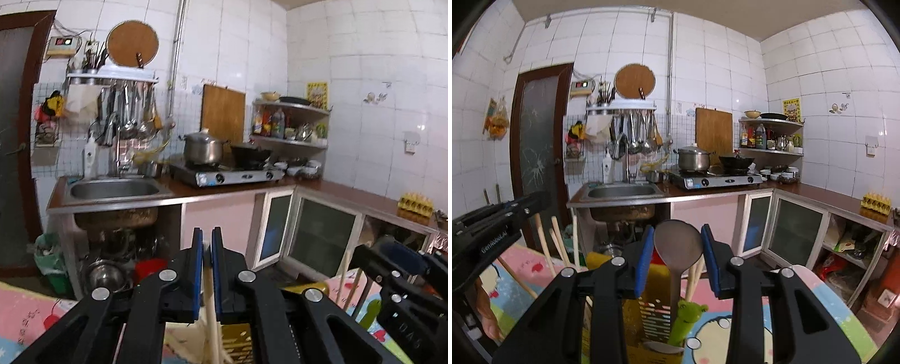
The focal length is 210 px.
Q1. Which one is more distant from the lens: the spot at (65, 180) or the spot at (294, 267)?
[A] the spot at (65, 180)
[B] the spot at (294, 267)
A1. B

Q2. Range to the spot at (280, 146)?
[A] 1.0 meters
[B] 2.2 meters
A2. B

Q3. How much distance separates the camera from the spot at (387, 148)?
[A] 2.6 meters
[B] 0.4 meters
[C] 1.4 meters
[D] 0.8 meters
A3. C

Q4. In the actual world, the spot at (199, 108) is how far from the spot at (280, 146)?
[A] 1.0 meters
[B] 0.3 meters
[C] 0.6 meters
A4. A

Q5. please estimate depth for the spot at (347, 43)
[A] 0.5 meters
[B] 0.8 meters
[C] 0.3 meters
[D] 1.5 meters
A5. D

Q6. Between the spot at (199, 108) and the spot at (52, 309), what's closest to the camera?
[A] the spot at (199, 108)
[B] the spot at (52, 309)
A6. B

